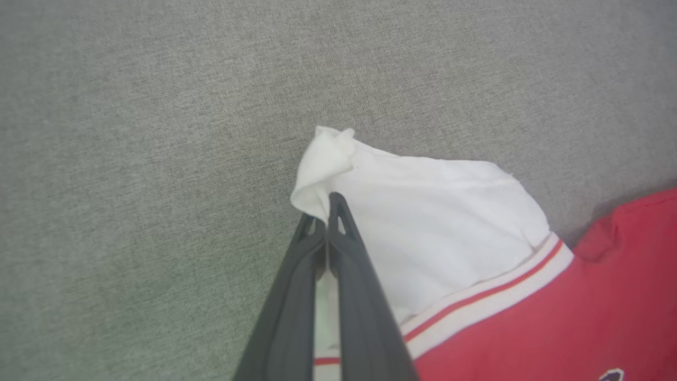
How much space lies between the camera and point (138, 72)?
135 mm

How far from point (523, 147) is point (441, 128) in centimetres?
5.9

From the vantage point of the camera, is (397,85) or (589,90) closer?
(397,85)

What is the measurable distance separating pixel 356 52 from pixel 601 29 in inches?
8.70

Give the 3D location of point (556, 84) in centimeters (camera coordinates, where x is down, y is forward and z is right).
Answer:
(-6.9, 17.9, 15.8)

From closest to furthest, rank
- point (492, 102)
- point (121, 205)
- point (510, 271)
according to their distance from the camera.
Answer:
point (121, 205) < point (510, 271) < point (492, 102)

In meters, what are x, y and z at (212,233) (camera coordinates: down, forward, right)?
(0.026, 0.126, -0.060)

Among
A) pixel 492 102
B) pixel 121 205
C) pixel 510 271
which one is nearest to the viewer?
pixel 121 205

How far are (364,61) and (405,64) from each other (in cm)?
2.6

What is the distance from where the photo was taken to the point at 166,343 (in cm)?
11.5

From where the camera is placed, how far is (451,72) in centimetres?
16.5

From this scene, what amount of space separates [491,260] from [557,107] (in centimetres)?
12.3

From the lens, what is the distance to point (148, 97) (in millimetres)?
133

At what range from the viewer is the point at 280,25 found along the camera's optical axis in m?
0.15

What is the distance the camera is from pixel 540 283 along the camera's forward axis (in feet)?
0.46

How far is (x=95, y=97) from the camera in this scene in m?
0.13

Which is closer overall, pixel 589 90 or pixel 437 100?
pixel 437 100

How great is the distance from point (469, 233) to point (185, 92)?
0.17 metres

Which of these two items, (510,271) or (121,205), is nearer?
(121,205)

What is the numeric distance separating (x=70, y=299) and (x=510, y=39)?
299 millimetres

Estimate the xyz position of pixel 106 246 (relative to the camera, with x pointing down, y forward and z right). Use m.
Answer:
(0.031, 0.117, -0.107)

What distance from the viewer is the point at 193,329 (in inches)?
4.63

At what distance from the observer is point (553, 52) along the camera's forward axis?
18.5 centimetres
